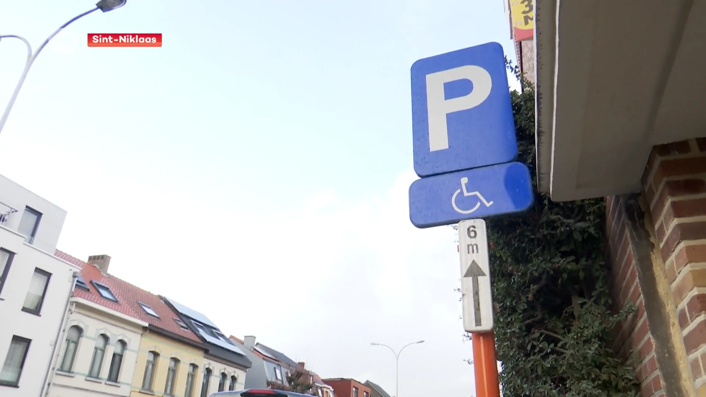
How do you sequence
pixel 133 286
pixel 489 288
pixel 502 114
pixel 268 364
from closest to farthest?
pixel 489 288, pixel 502 114, pixel 133 286, pixel 268 364

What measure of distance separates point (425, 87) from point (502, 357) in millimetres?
2236

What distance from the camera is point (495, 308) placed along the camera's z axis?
3932 mm

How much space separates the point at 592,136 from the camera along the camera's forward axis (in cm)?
186

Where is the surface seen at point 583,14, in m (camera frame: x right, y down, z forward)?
(0.67, -0.54, 1.40)

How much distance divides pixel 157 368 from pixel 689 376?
955 inches

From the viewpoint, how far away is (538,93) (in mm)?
1729

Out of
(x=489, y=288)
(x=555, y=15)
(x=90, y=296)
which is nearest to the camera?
(x=555, y=15)

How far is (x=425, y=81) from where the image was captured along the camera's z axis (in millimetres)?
2516

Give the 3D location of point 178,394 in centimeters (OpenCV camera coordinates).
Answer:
(-857, 960, 2364)

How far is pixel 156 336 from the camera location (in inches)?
888

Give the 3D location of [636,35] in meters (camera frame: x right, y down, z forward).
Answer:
(0.87, -0.50, 1.47)

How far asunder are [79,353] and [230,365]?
11.3 meters

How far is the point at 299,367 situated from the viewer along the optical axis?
44656mm

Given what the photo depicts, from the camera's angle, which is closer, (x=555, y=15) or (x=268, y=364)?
(x=555, y=15)

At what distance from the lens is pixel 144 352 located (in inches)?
858

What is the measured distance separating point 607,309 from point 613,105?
1.84m

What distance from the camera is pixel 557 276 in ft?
11.2

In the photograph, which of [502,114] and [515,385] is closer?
[502,114]

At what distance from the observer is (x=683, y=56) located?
1530mm

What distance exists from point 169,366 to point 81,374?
5336 mm

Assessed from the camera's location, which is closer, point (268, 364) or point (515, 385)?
point (515, 385)

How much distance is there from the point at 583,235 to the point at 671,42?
6.40ft
